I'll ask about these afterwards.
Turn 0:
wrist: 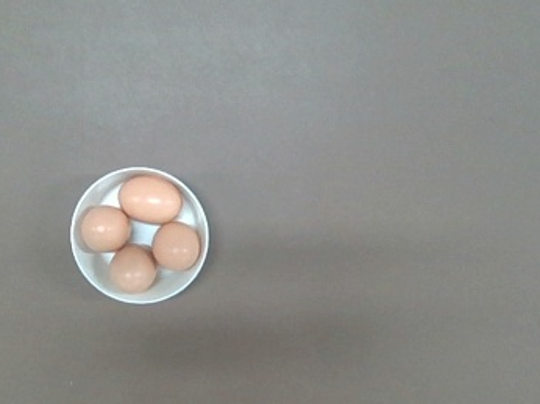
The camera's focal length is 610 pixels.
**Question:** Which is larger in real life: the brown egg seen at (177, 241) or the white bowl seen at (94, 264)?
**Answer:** The white bowl

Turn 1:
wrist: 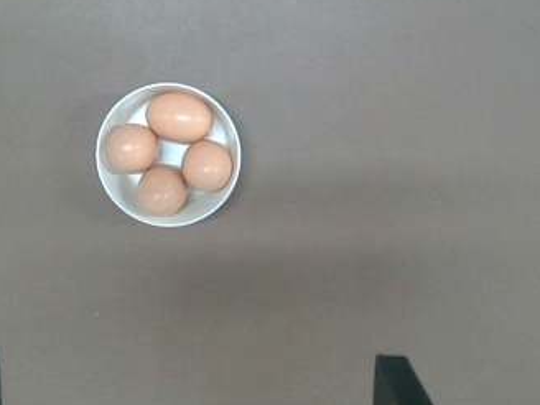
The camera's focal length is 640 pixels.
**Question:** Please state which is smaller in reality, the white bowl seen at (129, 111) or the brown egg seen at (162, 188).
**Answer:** The brown egg

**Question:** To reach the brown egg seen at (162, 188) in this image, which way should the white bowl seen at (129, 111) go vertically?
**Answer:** Down

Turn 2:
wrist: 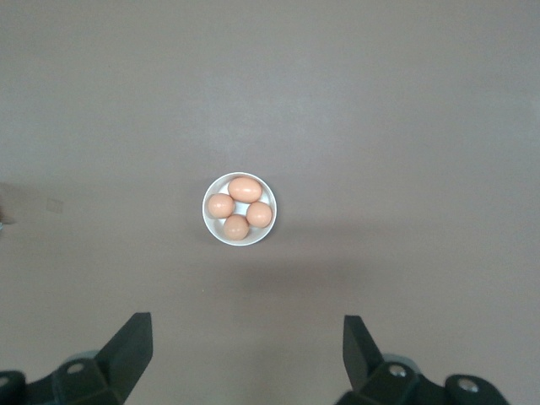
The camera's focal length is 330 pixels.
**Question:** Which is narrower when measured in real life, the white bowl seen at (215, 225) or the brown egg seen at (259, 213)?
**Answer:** The brown egg

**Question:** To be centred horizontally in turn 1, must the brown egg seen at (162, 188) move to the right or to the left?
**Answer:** Right

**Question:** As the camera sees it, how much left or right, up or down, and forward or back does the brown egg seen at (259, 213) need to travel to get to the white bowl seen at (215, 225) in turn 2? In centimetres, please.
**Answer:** Left by 7.4 cm, down by 2.1 cm, forward by 1.9 cm

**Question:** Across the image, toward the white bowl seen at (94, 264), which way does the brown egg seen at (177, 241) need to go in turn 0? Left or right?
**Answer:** Left

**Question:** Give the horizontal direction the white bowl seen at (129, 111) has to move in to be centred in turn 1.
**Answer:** Right

